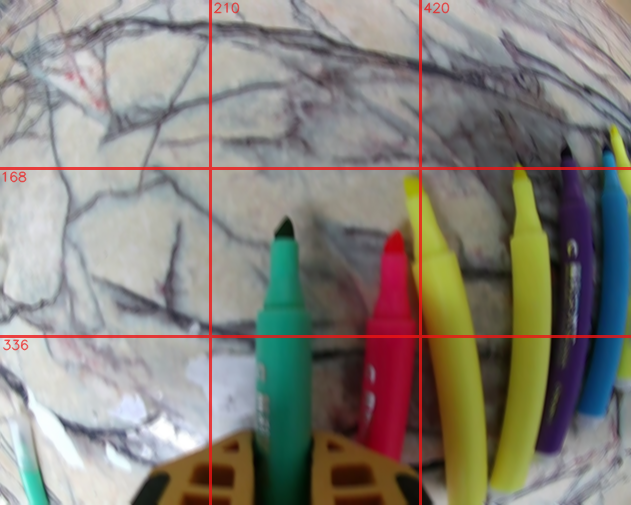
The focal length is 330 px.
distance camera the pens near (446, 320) 8.6 centimeters
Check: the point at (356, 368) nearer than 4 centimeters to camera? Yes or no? no
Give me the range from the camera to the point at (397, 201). 10.5 centimeters
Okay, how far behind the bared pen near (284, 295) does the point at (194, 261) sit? 3.1 centimeters
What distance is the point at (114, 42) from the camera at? 14.4 centimeters
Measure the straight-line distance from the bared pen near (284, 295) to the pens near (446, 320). 4.8 centimeters
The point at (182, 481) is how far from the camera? 5.8 centimeters
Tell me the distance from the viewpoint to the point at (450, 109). 10.6 centimeters
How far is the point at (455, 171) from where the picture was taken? 10.3 centimeters
